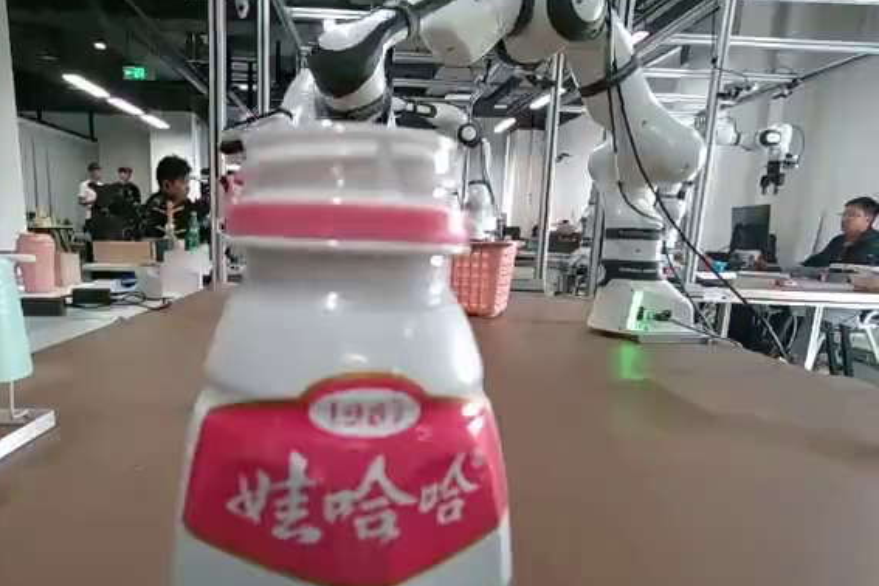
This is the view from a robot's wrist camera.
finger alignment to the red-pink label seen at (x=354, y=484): Right: 5 millimeters; up: 43 millimeters.
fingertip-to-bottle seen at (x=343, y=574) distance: 76 millimeters.
